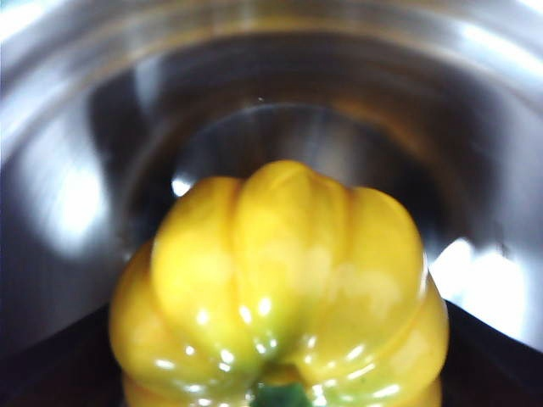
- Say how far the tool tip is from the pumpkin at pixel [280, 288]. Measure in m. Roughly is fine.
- 0.06 meters
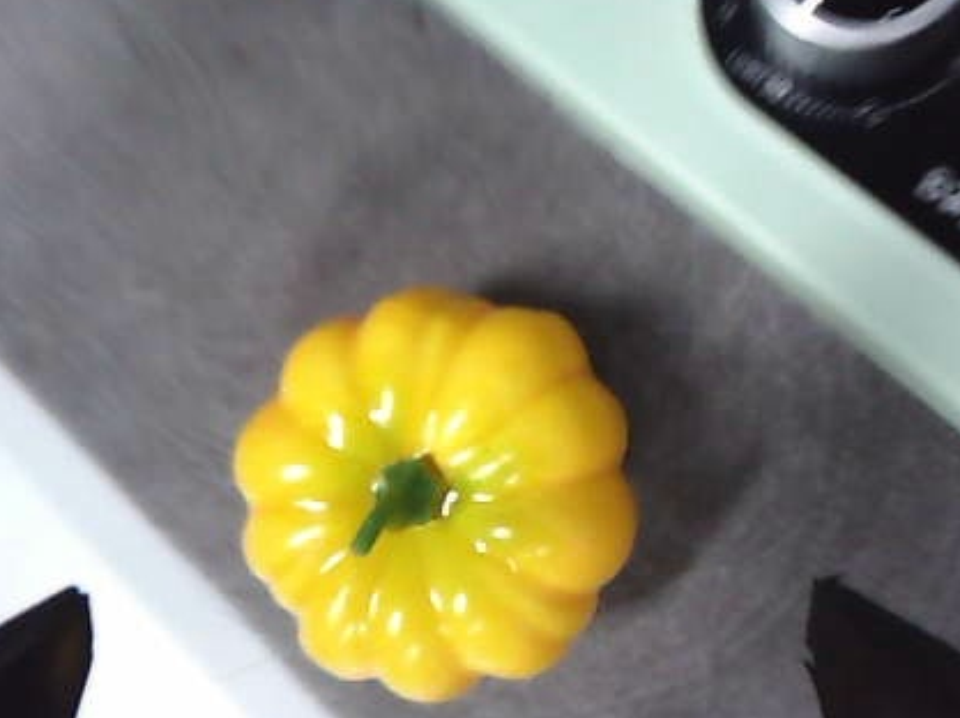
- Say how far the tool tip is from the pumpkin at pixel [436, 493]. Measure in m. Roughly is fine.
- 0.07 meters
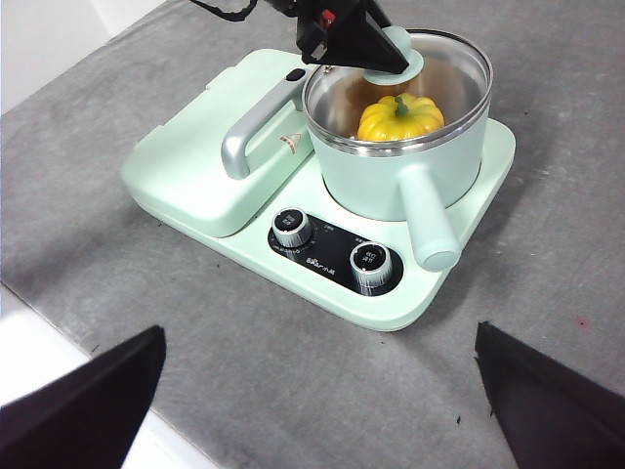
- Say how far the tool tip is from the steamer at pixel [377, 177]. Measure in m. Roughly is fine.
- 0.24 meters
